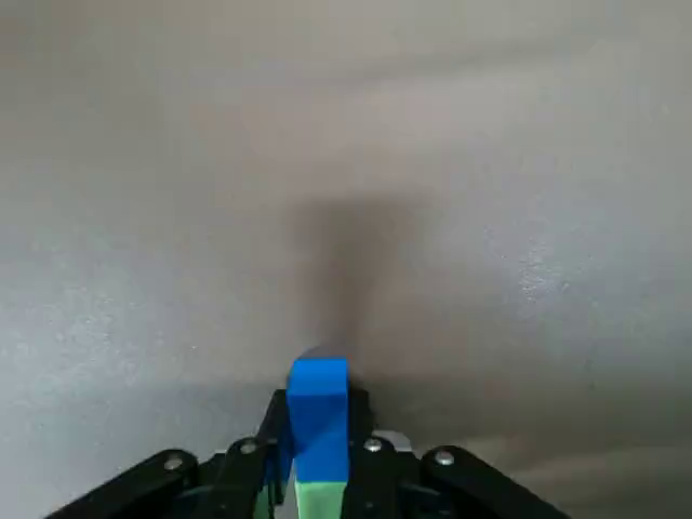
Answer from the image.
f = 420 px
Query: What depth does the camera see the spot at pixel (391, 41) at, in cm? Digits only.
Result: 11.7
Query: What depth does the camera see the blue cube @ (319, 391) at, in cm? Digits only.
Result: 13.0
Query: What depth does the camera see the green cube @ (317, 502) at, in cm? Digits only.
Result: 13.9
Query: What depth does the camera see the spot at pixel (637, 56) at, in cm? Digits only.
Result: 11.6
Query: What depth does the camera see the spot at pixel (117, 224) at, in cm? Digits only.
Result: 13.6
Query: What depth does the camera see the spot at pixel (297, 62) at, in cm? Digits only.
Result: 11.9
